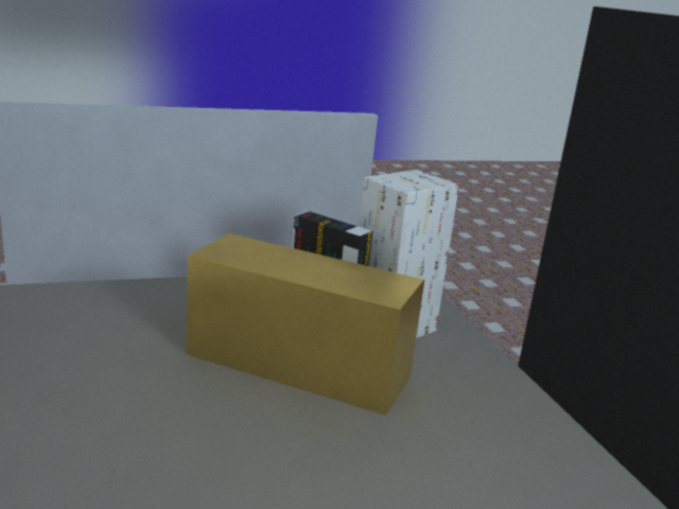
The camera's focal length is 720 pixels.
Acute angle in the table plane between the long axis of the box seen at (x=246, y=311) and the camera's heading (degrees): 70
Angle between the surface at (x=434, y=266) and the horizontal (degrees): 90
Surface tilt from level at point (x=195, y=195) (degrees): 90
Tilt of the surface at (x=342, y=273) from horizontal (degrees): 0
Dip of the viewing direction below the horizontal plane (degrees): 21
